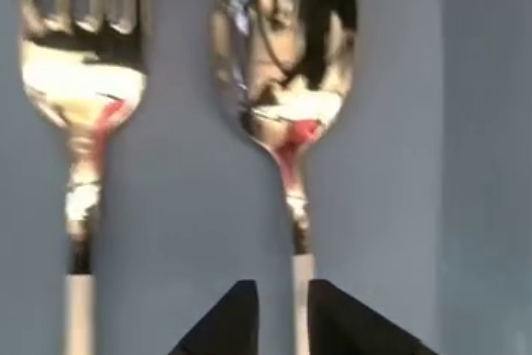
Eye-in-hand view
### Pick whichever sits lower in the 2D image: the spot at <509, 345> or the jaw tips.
The spot at <509, 345>.

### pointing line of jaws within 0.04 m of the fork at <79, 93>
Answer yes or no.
No.

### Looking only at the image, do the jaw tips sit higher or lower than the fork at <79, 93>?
Lower.

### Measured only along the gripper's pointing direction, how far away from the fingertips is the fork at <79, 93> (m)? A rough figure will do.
0.01 m.

